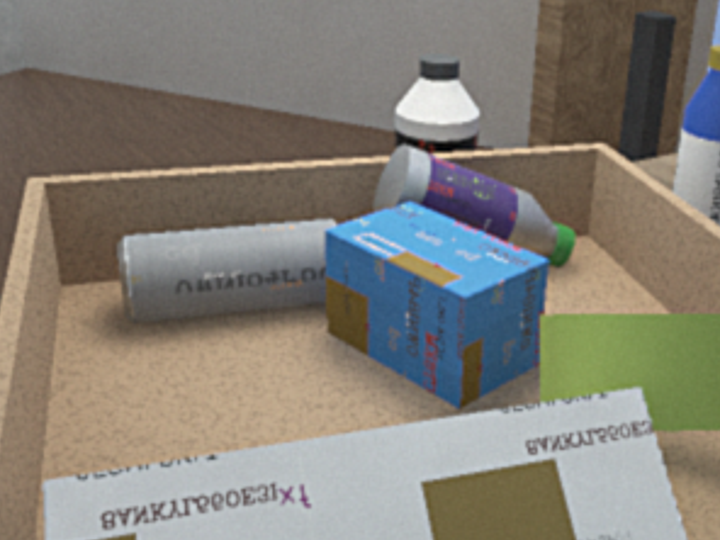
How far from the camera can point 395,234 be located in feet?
1.795

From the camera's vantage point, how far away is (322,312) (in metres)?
0.609

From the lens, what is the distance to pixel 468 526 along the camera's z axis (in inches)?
12.31

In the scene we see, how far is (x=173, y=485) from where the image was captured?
1.008 feet

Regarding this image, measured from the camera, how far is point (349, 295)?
1.821 feet

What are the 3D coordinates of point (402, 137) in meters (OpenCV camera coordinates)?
(0.033, -0.099, 0.704)

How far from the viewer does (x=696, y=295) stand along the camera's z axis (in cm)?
57.0

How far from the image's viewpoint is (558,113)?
2637mm

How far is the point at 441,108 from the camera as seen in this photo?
0.685 metres

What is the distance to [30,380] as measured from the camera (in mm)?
464
